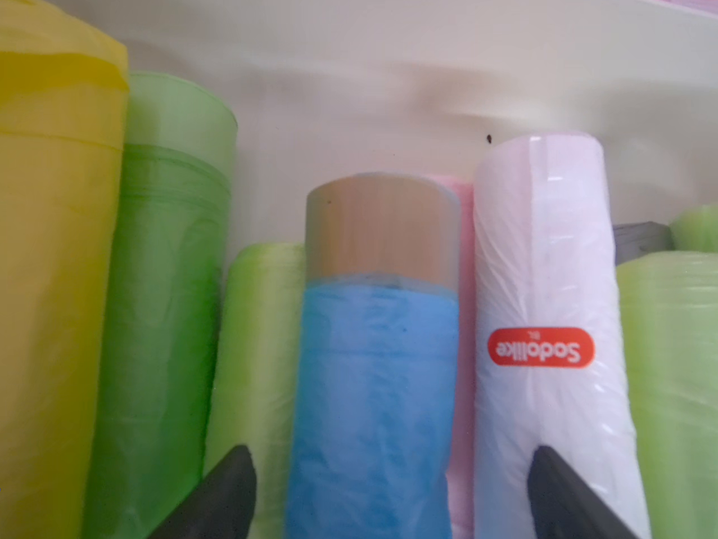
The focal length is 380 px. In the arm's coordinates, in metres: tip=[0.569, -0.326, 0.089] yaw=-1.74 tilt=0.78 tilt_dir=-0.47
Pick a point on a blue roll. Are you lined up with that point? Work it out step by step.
Blue roll: pixel (371, 372)
Going straight down, the gripper lands at: (391, 465)
Gap right in the image ≈ -0.008 m
Gap up in the image ≈ 0.021 m
Image right, in the arm's axes = (cos(yaw), sin(yaw)) = (cos(-1.74), sin(-1.74)) = (-0.168, -0.986)
Image up, in the arm's axes = (-sin(yaw), cos(yaw)) = (0.986, -0.168)
Move = gap right * image right + gap up * image up = -0.008 * (-0.168, -0.986) + 0.021 * (0.986, -0.168) = (0.022, 0.004) m
New position = tip + move = (0.569, -0.326) + (0.022, 0.004) = (0.591, -0.322) m
Length of the move = sqrt(0.022^2 + 0.004^2) = 0.022 m
Lined up (within 0.02 m)? 0.022 >= 0.02, so no
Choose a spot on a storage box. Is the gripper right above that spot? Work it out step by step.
Storage box: pixel (389, 32)
Going straight down, the gripper lands at: (391, 465)
Gap right in the image ≈ 0.008 m
Gap up in the image ≈ 0.150 m
Image right, in the arm's axes = (cos(yaw), sin(yaw)) = (cos(-1.74), sin(-1.74)) = (-0.168, -0.986)
Image up, in the arm's axes = (-sin(yaw), cos(yaw)) = (0.986, -0.168)
Move = gap right * image right + gap up * image up = 0.008 * (-0.168, -0.986) + 0.150 * (0.986, -0.168) = (0.147, -0.033) m
New position = tip + move = (0.569, -0.326) + (0.147, -0.033) = (0.716, -0.359) m
Length of the move = sqrt(0.147^2 + (-0.033)^2) = 0.151 m
Lined up (within 0.02 m)? 0.151 >= 0.02, so no
